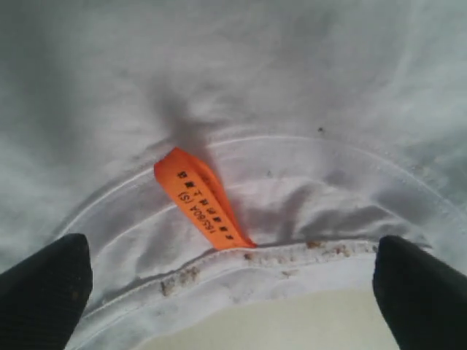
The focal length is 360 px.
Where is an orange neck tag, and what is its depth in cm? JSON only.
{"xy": [201, 197], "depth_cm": 12.6}
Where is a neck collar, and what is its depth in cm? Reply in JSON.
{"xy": [291, 256], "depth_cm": 14.2}
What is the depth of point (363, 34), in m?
0.12
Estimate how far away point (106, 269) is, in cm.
14.8
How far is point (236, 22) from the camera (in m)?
0.12
